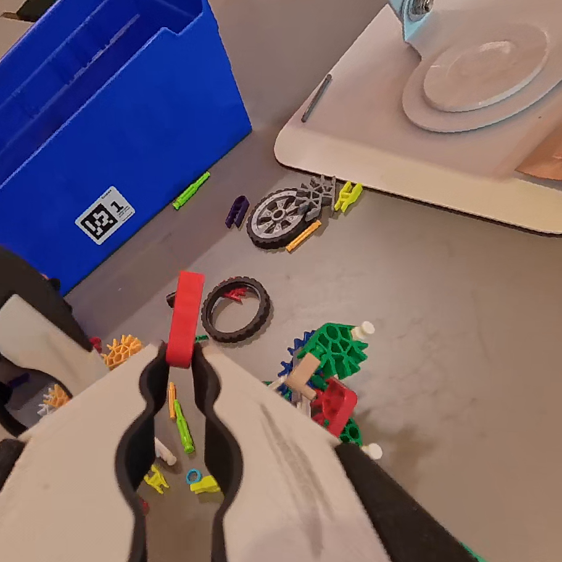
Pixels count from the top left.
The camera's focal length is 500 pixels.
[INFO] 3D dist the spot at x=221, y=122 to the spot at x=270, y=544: 37.2 cm
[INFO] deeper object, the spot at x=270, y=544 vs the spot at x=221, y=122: the spot at x=221, y=122
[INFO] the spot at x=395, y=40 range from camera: 41.1 cm
